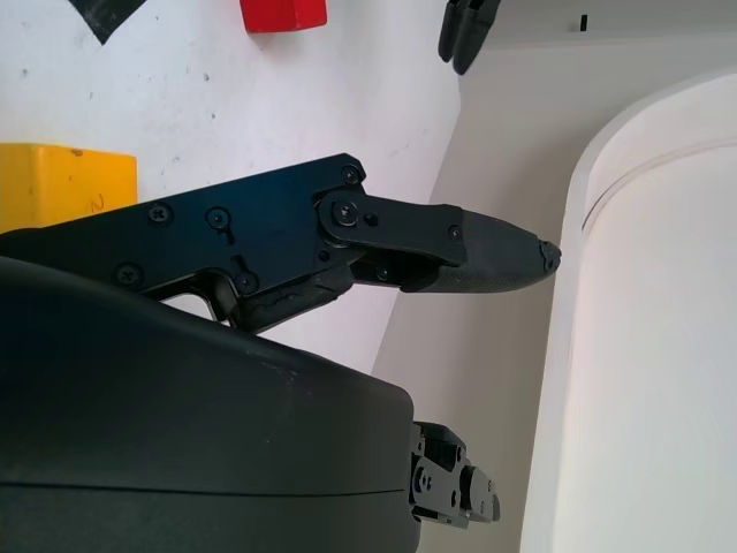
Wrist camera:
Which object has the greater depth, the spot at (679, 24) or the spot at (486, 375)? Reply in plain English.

Of the spot at (679, 24) and the spot at (486, 375), the camera is farther from the spot at (679, 24).

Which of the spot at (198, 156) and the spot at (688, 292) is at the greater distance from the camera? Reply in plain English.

Of the two, the spot at (198, 156) and the spot at (688, 292), the farther is the spot at (688, 292).

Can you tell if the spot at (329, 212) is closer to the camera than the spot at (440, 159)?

Yes.

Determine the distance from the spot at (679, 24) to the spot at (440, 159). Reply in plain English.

The 3D distance between the spot at (679, 24) and the spot at (440, 159) comes to 97.6 cm.

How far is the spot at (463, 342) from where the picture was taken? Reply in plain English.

Judging by eye, the spot at (463, 342) is 103.7 cm from the camera.

